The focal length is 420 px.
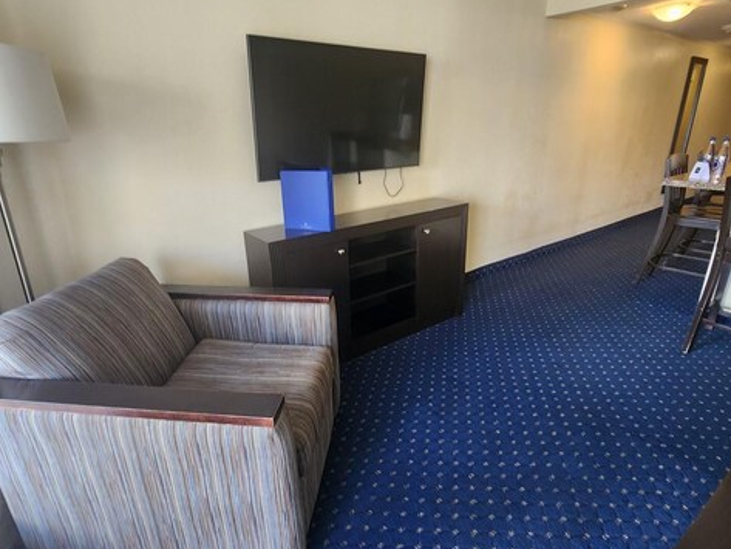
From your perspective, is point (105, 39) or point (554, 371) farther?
point (554, 371)

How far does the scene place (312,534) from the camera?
139 centimetres

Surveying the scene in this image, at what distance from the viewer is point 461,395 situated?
6.96 feet

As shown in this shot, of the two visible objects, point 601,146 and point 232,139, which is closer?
point 232,139

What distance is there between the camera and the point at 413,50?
105 inches

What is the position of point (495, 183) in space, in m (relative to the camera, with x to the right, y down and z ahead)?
(1.04, -0.73, 3.49)

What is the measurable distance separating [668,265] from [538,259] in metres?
1.05

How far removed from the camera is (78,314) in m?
1.29

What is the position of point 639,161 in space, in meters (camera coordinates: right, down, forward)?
(3.18, -1.31, 5.14)

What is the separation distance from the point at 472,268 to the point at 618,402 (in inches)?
66.7

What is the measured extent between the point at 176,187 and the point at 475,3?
232 cm

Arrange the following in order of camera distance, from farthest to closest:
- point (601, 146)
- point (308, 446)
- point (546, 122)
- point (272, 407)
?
point (601, 146), point (546, 122), point (308, 446), point (272, 407)

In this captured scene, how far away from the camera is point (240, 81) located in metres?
2.04

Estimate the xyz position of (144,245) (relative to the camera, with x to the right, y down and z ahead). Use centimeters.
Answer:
(-104, -14, 196)

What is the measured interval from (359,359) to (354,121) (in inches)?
53.0

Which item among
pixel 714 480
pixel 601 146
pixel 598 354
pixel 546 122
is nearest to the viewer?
pixel 714 480

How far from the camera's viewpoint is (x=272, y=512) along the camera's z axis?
3.56 ft

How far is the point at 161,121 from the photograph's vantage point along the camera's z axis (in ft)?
6.14

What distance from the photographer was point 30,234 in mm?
1637

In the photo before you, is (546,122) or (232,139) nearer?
(232,139)

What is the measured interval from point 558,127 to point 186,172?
325cm

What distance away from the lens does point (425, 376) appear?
228 cm

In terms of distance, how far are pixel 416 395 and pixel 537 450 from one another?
586 millimetres
